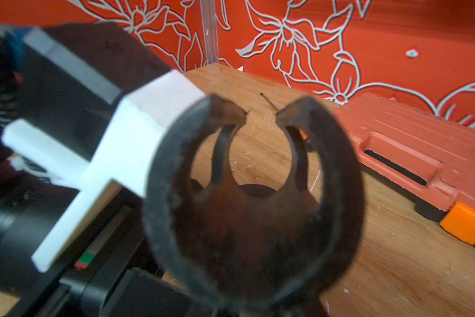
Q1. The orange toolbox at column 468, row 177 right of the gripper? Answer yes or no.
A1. Yes

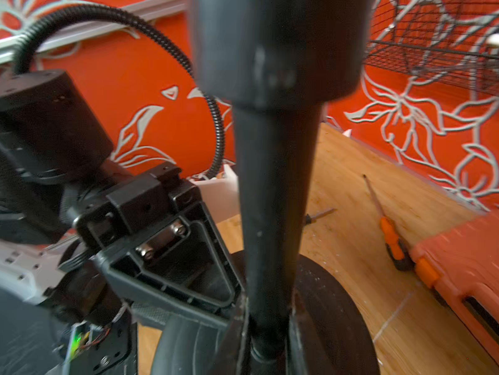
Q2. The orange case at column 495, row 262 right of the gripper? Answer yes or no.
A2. Yes

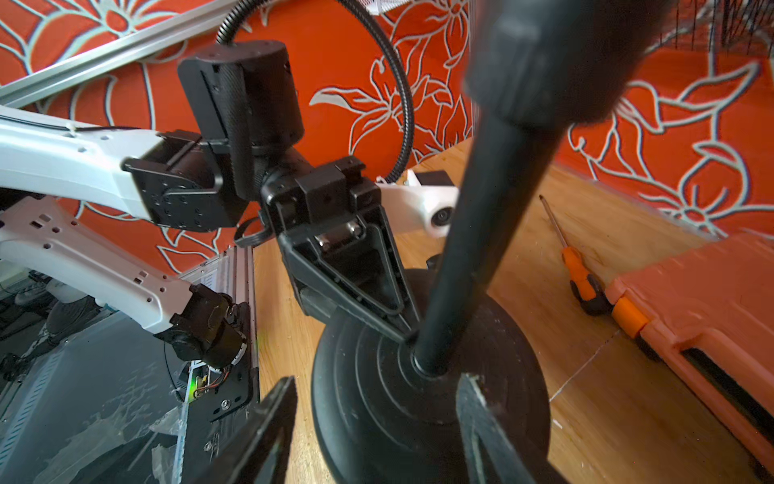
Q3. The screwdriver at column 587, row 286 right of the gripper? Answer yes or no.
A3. Yes

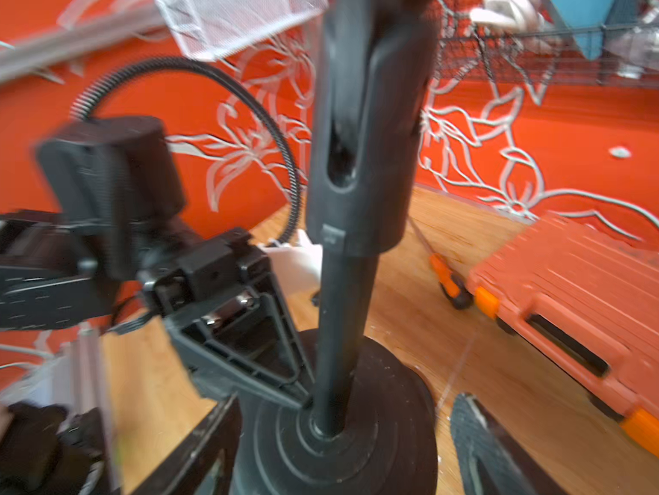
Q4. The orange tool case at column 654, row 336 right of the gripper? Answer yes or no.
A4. Yes

